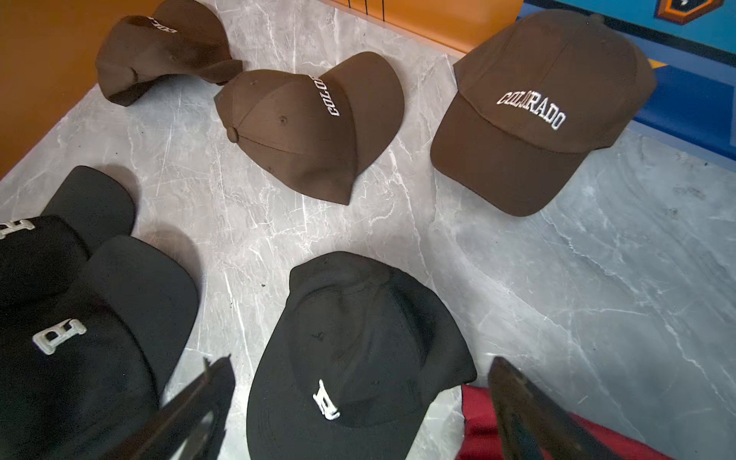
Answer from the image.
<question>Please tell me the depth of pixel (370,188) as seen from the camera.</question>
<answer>13.3 inches, roughly.</answer>
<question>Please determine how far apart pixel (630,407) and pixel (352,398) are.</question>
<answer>About 10.3 inches apart.</answer>
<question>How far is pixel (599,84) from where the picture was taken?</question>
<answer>Close to 9.9 inches.</answer>
